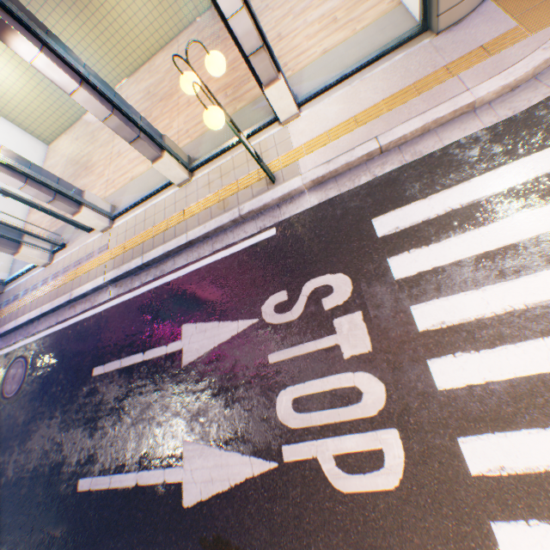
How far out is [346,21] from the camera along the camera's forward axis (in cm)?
594

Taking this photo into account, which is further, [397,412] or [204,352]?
[204,352]

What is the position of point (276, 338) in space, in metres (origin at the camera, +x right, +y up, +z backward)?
(0.02, -1.02, -4.43)

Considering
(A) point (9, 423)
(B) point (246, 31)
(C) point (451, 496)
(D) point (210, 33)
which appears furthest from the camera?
(D) point (210, 33)

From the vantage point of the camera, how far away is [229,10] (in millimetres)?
4020

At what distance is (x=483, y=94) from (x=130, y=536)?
8.71m

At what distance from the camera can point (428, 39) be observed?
4742 millimetres

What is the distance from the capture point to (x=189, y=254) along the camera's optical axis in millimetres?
6070

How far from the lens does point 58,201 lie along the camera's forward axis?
6.62 m

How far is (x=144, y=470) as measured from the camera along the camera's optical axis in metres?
4.76

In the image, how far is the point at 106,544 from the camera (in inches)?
182

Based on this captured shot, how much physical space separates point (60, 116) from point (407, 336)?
51.6 ft

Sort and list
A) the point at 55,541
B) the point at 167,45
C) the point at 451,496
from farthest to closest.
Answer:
the point at 167,45 → the point at 55,541 → the point at 451,496

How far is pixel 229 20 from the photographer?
162 inches

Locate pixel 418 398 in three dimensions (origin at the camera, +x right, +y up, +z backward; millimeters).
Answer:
(1715, -1478, -3297)

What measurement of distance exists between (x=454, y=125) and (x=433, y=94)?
620mm

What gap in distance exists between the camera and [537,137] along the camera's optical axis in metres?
3.63

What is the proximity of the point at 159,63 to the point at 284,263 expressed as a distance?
33.7ft

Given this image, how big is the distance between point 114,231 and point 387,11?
26.3 feet

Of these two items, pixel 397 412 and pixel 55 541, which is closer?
pixel 397 412

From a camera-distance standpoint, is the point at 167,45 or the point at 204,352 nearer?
the point at 204,352

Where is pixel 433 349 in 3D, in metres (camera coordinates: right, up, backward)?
(1.95, -0.92, -3.39)

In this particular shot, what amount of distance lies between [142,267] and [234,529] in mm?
5315
